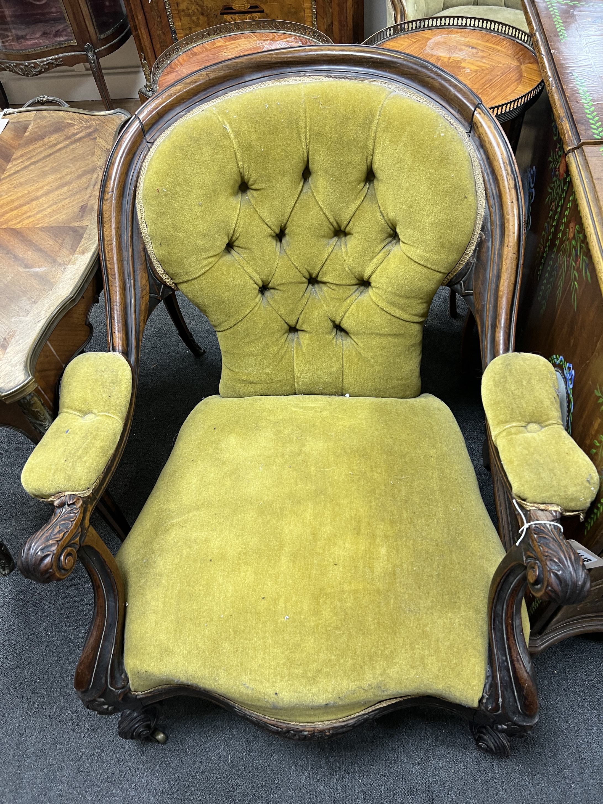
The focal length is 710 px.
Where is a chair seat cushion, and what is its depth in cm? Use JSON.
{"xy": [314, 559], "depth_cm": 96.5}
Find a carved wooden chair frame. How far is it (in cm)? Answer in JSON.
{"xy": [497, 340], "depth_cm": 100.7}
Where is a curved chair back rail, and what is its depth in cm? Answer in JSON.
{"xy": [315, 62], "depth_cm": 100.9}
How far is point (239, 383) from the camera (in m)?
1.217
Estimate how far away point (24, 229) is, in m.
1.358
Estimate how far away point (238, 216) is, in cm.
106.1
